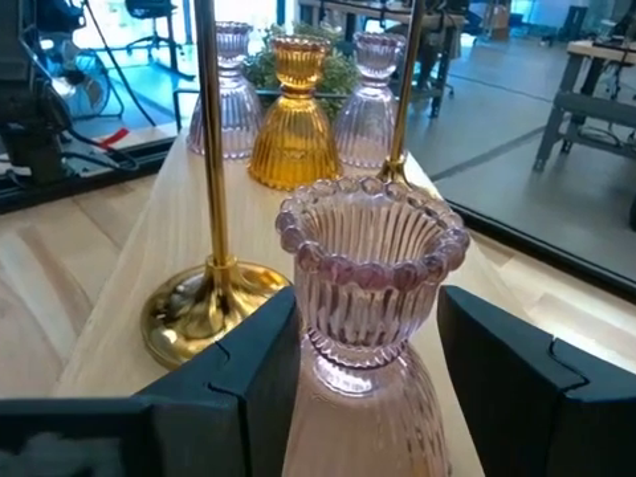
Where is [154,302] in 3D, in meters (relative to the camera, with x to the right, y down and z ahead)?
(-0.067, 0.027, 0.182)

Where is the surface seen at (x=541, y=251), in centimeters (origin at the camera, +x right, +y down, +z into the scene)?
(26.6, 1.5, 49.9)

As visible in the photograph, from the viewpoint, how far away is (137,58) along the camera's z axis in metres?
4.125

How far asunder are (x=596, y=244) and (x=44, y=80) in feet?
8.027

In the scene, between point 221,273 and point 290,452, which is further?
point 221,273

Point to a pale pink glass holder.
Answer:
(369, 286)

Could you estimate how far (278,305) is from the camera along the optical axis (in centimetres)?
9.2

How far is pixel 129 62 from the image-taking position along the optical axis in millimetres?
4061

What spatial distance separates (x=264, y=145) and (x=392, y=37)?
124mm

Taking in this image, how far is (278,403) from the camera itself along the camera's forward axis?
8.0cm

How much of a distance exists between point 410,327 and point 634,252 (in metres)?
2.580

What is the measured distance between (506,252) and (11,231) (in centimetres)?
56.5

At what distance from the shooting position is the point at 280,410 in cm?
8.2

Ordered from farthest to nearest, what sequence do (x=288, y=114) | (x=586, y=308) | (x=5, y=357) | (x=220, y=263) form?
1. (x=586, y=308)
2. (x=5, y=357)
3. (x=288, y=114)
4. (x=220, y=263)

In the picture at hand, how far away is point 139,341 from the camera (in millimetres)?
174

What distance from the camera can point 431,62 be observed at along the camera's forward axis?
3.434m

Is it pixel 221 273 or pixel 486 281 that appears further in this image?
pixel 486 281

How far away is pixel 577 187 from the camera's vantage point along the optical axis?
2.728 meters
